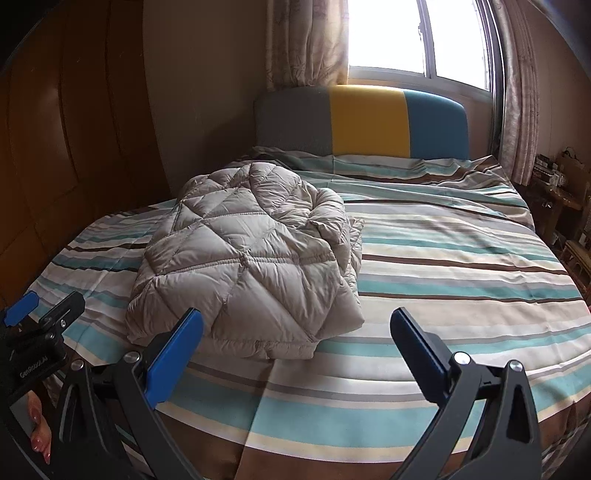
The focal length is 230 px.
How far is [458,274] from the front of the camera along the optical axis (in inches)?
12.11

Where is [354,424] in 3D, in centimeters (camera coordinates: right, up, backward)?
(5.6, -16.7, -16.1)

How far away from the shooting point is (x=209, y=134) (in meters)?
1.343

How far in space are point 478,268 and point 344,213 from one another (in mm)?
282

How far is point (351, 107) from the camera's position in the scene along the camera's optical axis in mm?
883

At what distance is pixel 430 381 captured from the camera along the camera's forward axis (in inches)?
2.53

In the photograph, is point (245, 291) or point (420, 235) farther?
point (420, 235)

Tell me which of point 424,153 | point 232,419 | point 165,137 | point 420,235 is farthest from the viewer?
point 165,137

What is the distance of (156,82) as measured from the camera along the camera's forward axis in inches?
43.76

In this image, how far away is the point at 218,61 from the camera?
1014mm

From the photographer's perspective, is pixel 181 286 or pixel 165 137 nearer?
pixel 181 286

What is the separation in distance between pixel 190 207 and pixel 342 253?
0.730 ft

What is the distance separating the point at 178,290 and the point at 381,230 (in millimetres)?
375

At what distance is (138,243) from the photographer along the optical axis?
463 millimetres

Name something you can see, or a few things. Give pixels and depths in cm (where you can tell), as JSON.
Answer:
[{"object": "jacket", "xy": [251, 266], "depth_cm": 20.5}, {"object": "cluttered wooden shelf", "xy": [562, 192]}, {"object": "cover", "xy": [443, 259], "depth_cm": 34.4}, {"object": "bright window", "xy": [417, 37]}]

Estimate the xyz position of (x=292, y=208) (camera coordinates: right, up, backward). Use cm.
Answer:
(-0.4, 4.8, -28.0)

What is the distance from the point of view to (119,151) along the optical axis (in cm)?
107.3

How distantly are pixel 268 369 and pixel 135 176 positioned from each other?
5.407 ft
